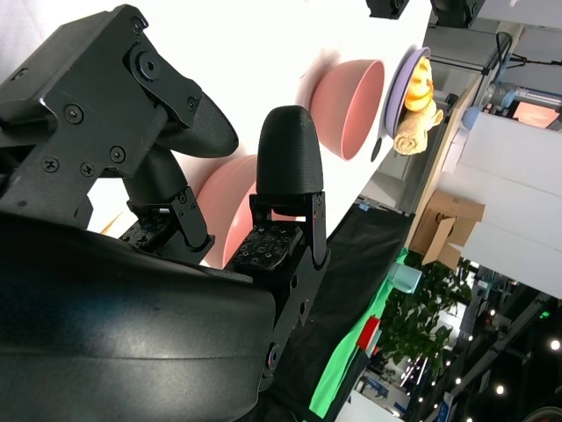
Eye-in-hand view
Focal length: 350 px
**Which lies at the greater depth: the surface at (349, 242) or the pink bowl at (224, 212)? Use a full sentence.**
Checking the surface at (349, 242) against the pink bowl at (224, 212), the farther from the camera turns out to be the surface at (349, 242).

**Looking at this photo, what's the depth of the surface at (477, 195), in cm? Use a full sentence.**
The z-distance from the camera to the surface at (477, 195) is 206.3 centimeters.

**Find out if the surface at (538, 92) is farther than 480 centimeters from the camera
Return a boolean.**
False

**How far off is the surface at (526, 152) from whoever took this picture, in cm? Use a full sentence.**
The surface at (526, 152) sits 184.3 centimeters from the camera.

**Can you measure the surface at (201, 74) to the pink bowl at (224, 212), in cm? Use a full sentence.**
The estimated distance from the pink bowl at (224, 212) to the surface at (201, 74) is 10.6 centimeters.

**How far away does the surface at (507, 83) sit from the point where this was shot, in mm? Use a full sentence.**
Along the camera's viewing axis, the surface at (507, 83) is 2188 millimeters out.

